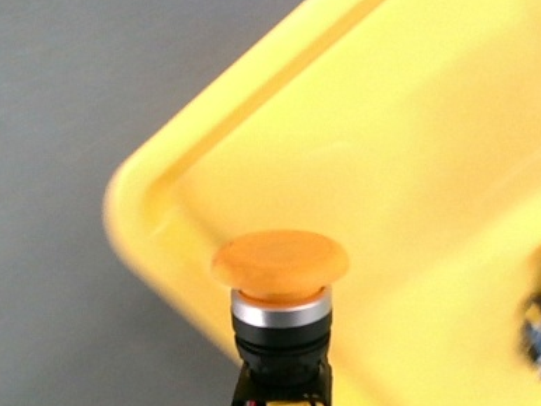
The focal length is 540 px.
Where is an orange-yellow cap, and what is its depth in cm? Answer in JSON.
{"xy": [281, 265], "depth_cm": 15.0}
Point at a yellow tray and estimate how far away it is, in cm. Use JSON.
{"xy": [487, 93], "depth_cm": 26.9}
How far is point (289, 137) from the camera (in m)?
0.271
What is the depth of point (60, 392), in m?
0.331
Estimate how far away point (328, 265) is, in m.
0.152
